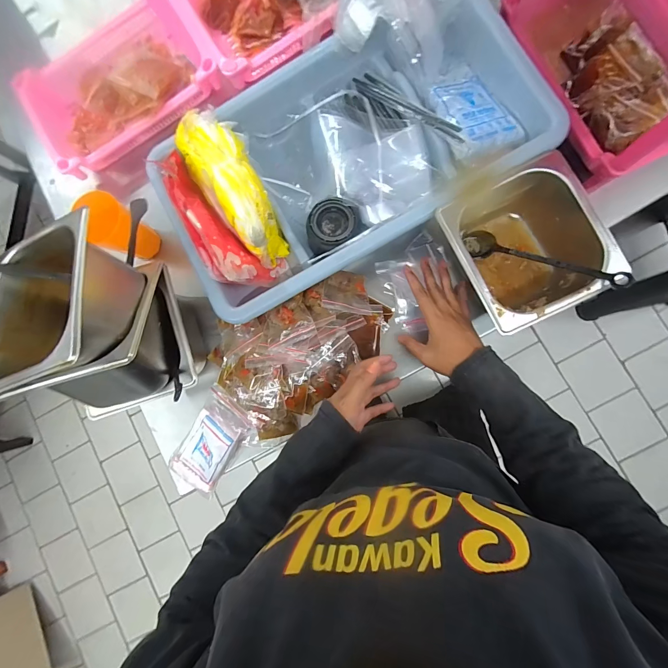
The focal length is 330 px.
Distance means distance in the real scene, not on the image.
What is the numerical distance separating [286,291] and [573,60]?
0.52m

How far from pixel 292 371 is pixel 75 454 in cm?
147.5

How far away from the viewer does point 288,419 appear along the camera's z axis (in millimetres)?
494

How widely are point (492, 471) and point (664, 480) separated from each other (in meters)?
1.32

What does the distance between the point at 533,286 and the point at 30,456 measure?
1924 millimetres

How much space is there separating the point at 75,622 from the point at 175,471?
1.44m

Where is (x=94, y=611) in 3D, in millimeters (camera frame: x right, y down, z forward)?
(-968, 1120, 1335)

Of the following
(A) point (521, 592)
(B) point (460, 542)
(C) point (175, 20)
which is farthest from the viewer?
(C) point (175, 20)

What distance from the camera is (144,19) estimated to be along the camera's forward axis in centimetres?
55.0

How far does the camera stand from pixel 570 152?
471 millimetres

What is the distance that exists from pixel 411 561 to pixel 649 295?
1204 mm

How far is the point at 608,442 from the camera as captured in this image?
3.890 feet

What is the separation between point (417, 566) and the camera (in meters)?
0.21

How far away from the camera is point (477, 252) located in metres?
0.48

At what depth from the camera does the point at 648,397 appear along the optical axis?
1232 mm

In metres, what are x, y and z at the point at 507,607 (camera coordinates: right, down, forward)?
(0.093, 0.148, 0.178)

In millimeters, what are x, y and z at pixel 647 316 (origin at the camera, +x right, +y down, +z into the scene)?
(1166, -65, 1232)

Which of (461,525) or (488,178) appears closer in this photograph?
(461,525)

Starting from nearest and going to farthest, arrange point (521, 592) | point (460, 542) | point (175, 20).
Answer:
1. point (521, 592)
2. point (460, 542)
3. point (175, 20)

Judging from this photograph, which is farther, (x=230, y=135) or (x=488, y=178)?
(x=488, y=178)

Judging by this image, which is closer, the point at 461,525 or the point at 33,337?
the point at 461,525

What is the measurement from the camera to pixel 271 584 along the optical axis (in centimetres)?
21.9

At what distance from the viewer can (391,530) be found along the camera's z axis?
0.790 feet
